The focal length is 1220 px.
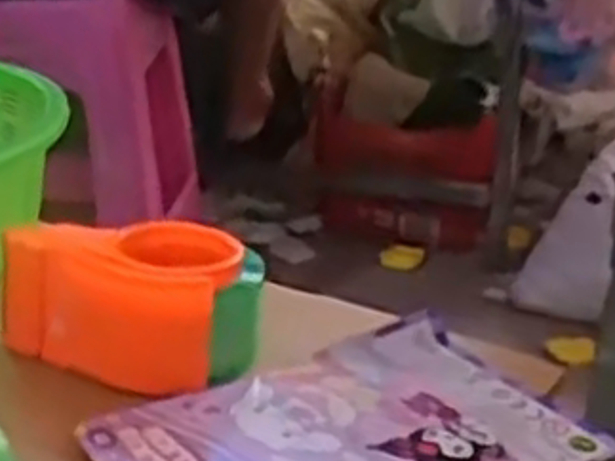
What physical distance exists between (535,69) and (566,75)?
46mm

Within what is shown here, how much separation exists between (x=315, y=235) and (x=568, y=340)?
50.1cm

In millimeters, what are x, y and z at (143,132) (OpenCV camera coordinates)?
(-202, -121, 1511)

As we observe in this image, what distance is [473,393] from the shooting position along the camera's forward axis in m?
0.718

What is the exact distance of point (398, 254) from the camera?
1826 mm

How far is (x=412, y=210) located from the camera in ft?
6.104

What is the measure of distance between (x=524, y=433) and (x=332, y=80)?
1.366 metres

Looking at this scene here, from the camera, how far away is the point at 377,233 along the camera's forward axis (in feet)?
6.325

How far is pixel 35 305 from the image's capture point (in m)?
0.713

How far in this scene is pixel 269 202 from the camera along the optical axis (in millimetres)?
1941

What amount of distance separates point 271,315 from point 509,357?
0.834 meters

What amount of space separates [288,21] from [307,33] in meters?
0.047

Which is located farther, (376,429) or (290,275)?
(290,275)

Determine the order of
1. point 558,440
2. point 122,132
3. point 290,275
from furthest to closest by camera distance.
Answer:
1. point 290,275
2. point 122,132
3. point 558,440

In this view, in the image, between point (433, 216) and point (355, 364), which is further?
point (433, 216)

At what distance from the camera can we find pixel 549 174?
2.114 meters

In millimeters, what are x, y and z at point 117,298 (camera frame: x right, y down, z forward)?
(-107, 38, 682)

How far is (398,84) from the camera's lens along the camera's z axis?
194.1cm

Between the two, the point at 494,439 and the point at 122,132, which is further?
the point at 122,132

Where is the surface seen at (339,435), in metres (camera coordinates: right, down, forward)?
(0.018, 0.111, 0.667)

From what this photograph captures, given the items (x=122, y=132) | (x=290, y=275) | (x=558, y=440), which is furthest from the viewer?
(x=290, y=275)

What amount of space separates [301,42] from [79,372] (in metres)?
1.337

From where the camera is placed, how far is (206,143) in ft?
6.170
